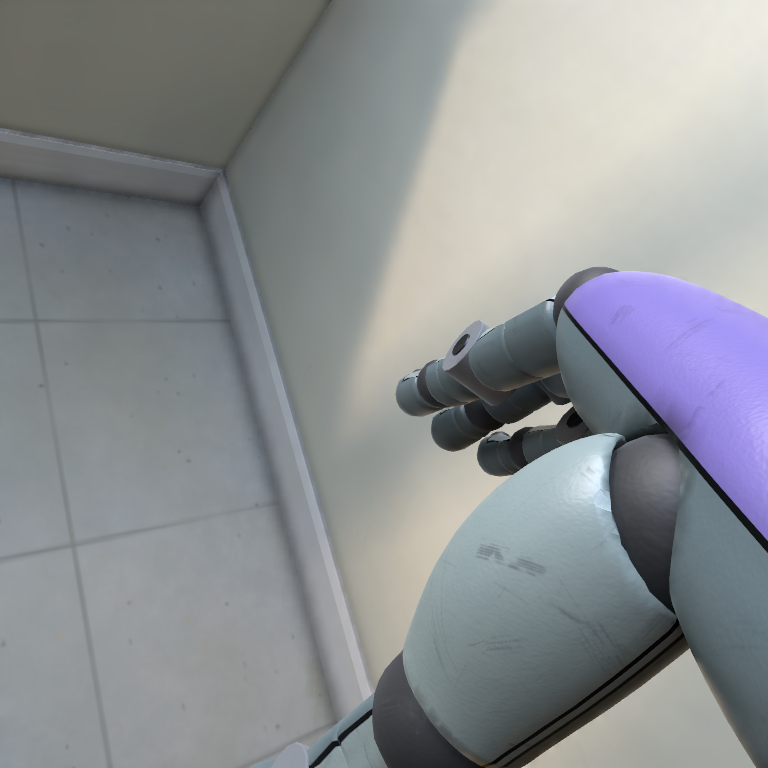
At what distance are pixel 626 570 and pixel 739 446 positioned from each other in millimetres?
18

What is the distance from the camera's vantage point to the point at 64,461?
3.242 ft

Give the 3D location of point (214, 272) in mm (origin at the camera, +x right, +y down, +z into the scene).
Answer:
(-326, -215, 1305)

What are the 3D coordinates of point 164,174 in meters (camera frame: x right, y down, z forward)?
(-0.402, -0.383, 1.241)

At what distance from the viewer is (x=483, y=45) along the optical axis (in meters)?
0.805

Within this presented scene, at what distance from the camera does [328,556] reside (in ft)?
3.497

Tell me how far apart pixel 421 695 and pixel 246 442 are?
43.99 inches

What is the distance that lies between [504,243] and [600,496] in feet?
2.435

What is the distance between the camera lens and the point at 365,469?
1.003 m

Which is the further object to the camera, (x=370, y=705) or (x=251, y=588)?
(x=251, y=588)

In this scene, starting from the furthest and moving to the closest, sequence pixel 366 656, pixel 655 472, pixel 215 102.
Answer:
pixel 215 102 → pixel 366 656 → pixel 655 472

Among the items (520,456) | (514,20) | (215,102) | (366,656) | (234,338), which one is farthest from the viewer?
(234,338)

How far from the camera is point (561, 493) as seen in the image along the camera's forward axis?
8.2 centimetres

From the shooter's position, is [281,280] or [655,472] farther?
[281,280]

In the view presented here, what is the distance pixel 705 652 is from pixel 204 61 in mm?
1166

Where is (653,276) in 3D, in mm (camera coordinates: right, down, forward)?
(45, -18, 112)

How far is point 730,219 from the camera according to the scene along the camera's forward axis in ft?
1.963

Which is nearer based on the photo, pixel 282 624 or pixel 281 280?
pixel 282 624

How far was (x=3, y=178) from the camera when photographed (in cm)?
113.0

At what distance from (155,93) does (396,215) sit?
473 millimetres

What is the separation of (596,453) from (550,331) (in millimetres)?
55

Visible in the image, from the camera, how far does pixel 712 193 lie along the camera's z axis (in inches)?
23.98

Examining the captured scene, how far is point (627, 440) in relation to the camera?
0.092 meters
